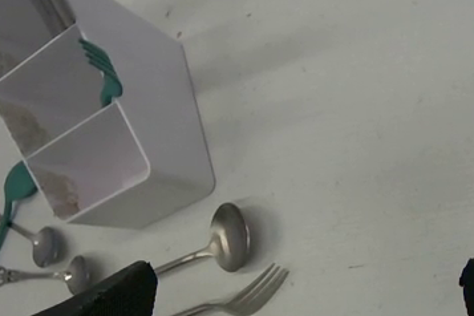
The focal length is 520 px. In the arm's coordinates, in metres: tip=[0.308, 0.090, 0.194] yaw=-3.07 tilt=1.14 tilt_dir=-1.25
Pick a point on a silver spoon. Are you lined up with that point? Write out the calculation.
Silver spoon: pixel (45, 240)
Spot straight below the gripper: (460, 279)
Offset right in the image ≈ -0.357 m
Offset up in the image ≈ 0.038 m
Image right, in the arm's axes = (cos(yaw), sin(yaw)) = (cos(-3.07), sin(-3.07)) = (-0.997, -0.072)
Image up, in the arm's axes = (-sin(yaw), cos(yaw)) = (0.072, -0.997)
Move = offset right × image right + offset up × image up = -0.357 × (-0.997, -0.072) + 0.038 × (0.072, -0.997) = (0.359, -0.012) m
Goal = tip + move = (0.308, 0.090) + (0.359, -0.012) = (0.667, 0.078) m
Length of the move = √(0.359² + (-0.012)²) = 0.359 m
Lined up (within 0.02 m)? 0.359 ≥ 0.02, so no
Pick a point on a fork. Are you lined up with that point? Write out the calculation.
Fork: pixel (248, 300)
Spot straight below the gripper: (460, 279)
Offset right in the image ≈ -0.147 m
Offset up in the image ≈ -0.012 m
Image right, in the arm's axes = (cos(yaw), sin(yaw)) = (cos(-3.07), sin(-3.07)) = (-0.997, -0.072)
Image up, in the arm's axes = (-sin(yaw), cos(yaw)) = (0.072, -0.997)
Move = offset right × image right + offset up × image up = -0.147 × (-0.997, -0.072) + (-0.012) × (0.072, -0.997) = (0.146, 0.023) m
Goal = tip + move = (0.308, 0.090) + (0.146, 0.023) = (0.454, 0.113) m
Length of the move = √(0.146² + 0.023²) = 0.148 m
Lined up (within 0.02 m)? 0.148 ≥ 0.02, so no
